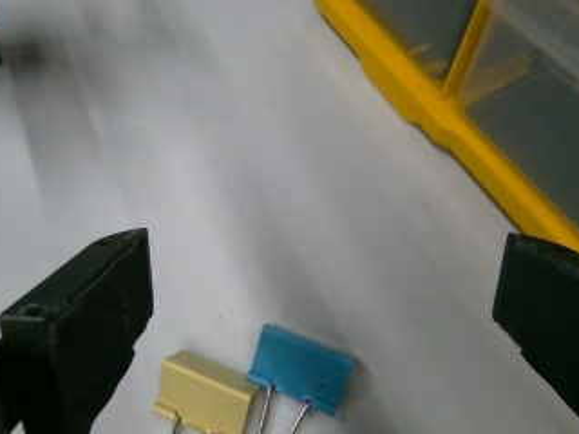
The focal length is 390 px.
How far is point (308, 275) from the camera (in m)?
0.203
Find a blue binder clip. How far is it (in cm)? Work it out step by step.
Location: (304, 369)
Edges: (250, 372), (339, 402)
Size in pixels = sqrt((339 - 250)^2 + (402 - 372)^2) = 94 px
Actual size: about 4.1 cm
Depth = focal length * actual size / size in pixels = 390 * 4.1 / 94 = 17.0 cm
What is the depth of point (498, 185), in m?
0.196
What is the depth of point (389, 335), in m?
0.187
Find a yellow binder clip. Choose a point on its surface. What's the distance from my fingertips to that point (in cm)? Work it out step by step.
Where the fingertips would meet: at (314, 240), depth: about 11.2 cm
Yellow binder clip: at (205, 393), depth: about 16.5 cm
Forward = object depth - fingertip depth = 16.5 - 11.2 = 5.3 cm
Right of the fingertips: about -4.2 cm
Down from the fingertips: about 6.8 cm
Distance = sqrt(forward^2 + right^2 + down^2) = sqrt(5.3^2 + (-4.2)^2 + 6.8^2) = 9.6 cm
